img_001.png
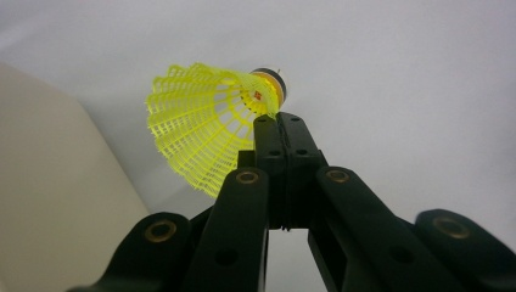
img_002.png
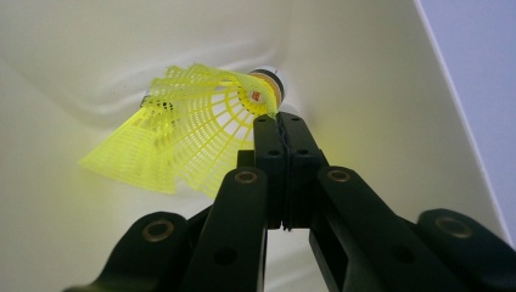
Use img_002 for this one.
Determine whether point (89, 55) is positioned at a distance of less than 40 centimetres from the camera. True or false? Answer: True
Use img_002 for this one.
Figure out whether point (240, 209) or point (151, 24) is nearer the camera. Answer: Point (240, 209)
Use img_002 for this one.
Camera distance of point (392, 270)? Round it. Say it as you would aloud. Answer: Five centimetres
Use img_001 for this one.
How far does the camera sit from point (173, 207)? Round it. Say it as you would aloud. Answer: Twenty-one centimetres
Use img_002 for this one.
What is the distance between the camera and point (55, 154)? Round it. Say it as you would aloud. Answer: Twenty-one centimetres
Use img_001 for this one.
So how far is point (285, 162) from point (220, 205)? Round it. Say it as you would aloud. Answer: Three centimetres
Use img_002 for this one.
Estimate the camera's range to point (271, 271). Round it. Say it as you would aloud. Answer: Twenty-two centimetres
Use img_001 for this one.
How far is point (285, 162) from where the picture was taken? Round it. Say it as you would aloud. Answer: Nine centimetres
